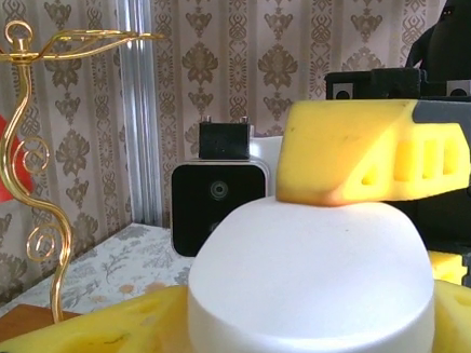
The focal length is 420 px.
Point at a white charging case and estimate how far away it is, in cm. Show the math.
Location: (311, 297)
Endpoints: (189, 302), (432, 302)
Size in pixels = 432 − 189 = 243 px
Actual size ≈ 3.6 cm
Distance from the camera = focal length × actual size / size in pixels = 420 × 3.6 / 243 = 6.2 cm
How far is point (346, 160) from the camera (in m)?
0.092
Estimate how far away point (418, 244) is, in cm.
7.5
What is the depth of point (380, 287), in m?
0.062
